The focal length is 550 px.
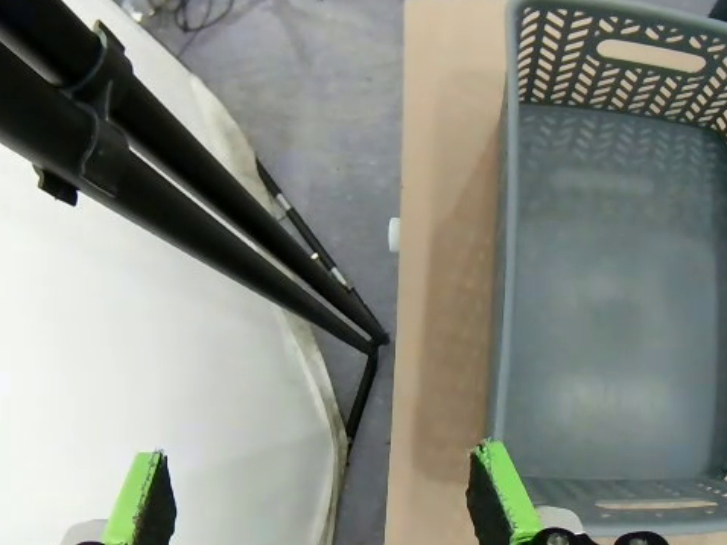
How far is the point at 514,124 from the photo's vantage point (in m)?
0.283

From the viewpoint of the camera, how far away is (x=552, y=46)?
34.2cm

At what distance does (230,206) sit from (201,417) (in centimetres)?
38.5

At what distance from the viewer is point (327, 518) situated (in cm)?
114.3

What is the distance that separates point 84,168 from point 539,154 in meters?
0.327

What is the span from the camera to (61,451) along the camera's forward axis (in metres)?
0.394

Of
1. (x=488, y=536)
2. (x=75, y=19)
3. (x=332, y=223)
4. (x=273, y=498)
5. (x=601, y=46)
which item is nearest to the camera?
(x=488, y=536)

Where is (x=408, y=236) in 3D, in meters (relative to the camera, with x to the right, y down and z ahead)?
(0.033, -0.026, 0.403)

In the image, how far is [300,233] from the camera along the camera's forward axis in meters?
1.310

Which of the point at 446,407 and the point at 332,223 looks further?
the point at 332,223

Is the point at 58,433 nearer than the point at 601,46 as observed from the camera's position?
No

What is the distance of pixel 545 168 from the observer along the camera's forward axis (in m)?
0.400

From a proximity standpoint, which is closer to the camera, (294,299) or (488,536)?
(488,536)

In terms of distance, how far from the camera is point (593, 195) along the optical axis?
0.393m

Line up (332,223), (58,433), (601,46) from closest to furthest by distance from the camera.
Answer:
(601,46), (58,433), (332,223)

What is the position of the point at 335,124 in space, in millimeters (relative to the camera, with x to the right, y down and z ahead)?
(-71, -385, 1397)

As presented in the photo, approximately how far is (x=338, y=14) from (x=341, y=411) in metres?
1.085

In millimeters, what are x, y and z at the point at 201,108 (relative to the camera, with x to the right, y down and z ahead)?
(-423, -437, 1378)

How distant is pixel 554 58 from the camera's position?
0.355 m

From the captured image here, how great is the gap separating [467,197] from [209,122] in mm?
1127

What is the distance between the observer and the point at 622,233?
38.5cm

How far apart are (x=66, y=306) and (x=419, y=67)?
377mm

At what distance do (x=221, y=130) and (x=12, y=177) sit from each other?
0.964 meters
